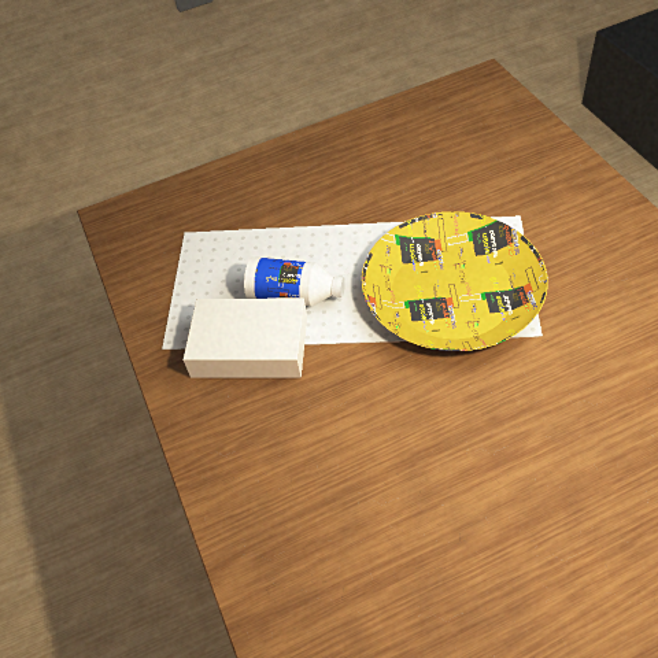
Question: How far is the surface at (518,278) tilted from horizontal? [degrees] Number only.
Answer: 32

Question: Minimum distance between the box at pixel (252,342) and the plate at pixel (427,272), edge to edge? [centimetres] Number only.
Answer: 8

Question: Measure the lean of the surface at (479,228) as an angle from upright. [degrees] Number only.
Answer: 52

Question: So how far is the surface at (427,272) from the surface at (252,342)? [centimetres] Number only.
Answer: 29

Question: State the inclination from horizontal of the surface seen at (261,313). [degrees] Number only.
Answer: 0

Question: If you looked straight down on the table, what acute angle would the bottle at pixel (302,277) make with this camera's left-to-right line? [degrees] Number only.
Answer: 12

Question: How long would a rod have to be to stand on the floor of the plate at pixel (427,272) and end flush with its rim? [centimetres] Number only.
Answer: 3

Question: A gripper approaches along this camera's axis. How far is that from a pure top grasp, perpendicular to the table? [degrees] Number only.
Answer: 38

